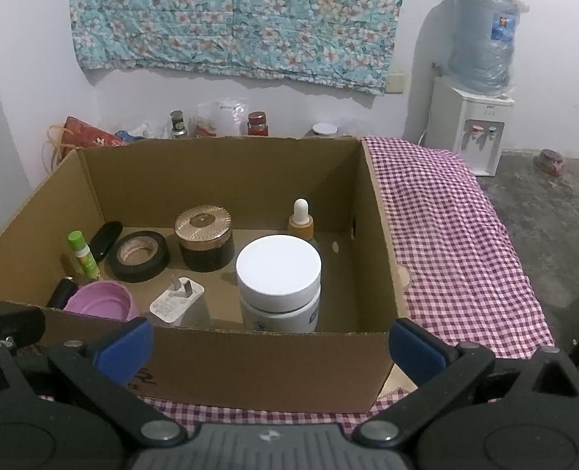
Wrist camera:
Question: How far is pixel [279, 209] from where the picture was taken? Use a full sentence.
Answer: Measured from the camera, pixel [279, 209] is 430 millimeters away.

Question: Find how much deeper pixel [51, 25] is than pixel [76, 192] in this image. Use a full sentence.
Answer: The difference in camera distance, pixel [51, 25] minus pixel [76, 192], is 627 millimeters.

Question: Depth of pixel [400, 2] from the viewer? Use a full sentence.
Answer: Pixel [400, 2] has a depth from the camera of 1247 millimeters.

Question: Which is the more faraway one, pixel [284, 101] or pixel [119, 172]? Use a full sentence.
Answer: Seen from the camera, of pixel [284, 101] and pixel [119, 172] the further one is pixel [284, 101].

Question: Pixel [274, 405] is how far from the camera? Use a full sentence.
Answer: Relative to the camera, pixel [274, 405] sits at a depth of 270 millimeters.

